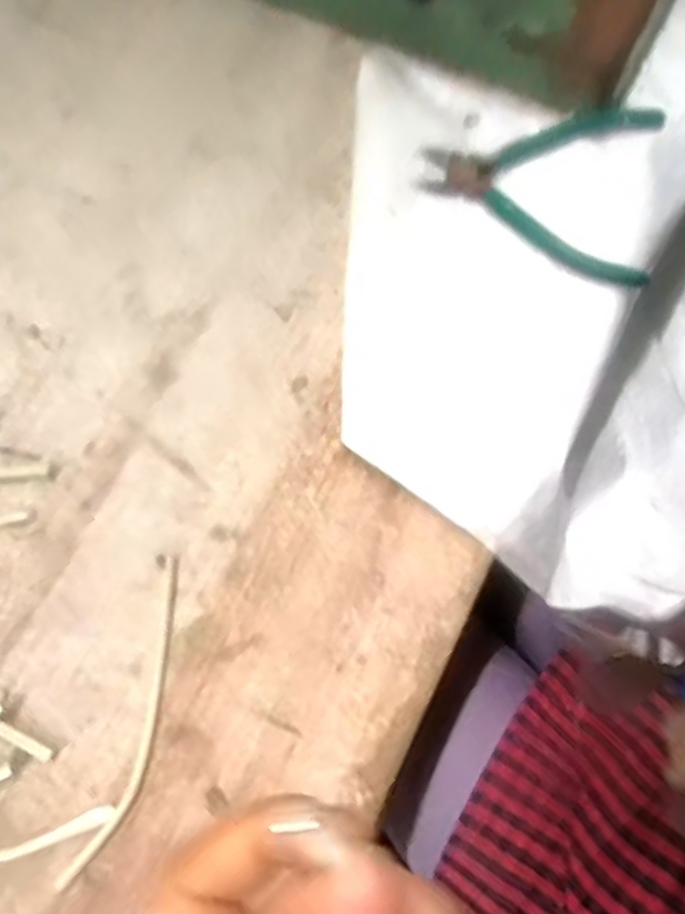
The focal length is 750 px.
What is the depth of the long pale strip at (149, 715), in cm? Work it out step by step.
Edges: (178, 557), (62, 892)
Real span parallel to the image plane ≈ 15.2 cm
Span in the image = sqrt((178 - 62)^2 + (892 - 557)^2) = 355 px
Depth = focal length * real span / span in the image = 750 * 15.2 / 355 = 32.1 cm
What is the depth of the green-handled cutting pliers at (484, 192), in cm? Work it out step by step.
Edges: (423, 150), (647, 283)
Real span parallel to the image plane ≈ 13.0 cm
Span in the image = sqrt((647 - 423)^2 + (283 - 150)^2) = 261 px
Depth = focal length * real span / span in the image = 750 * 13.0 / 261 = 37.4 cm
